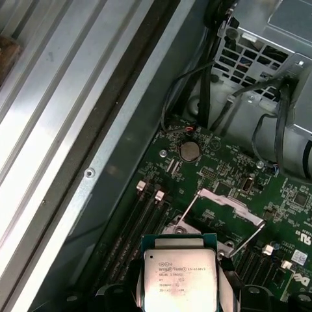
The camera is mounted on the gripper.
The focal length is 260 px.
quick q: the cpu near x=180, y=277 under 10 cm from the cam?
no
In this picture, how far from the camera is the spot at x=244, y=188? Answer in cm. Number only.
25.3
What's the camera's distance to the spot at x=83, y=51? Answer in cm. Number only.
30.9
